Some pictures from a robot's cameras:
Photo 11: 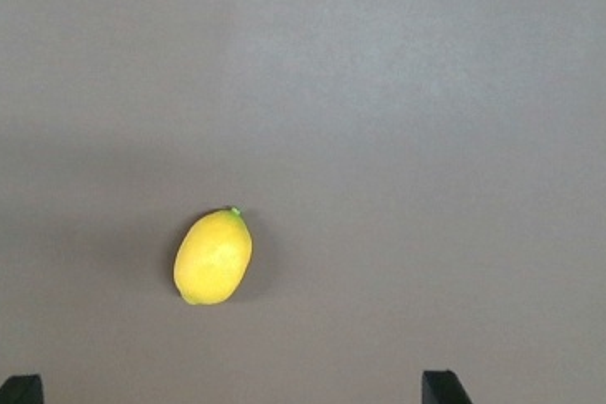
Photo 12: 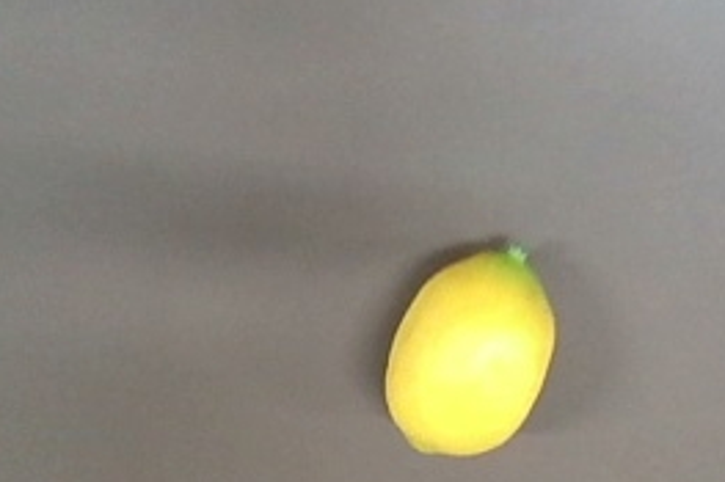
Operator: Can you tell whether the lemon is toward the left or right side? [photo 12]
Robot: right
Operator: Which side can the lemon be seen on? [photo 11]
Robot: left
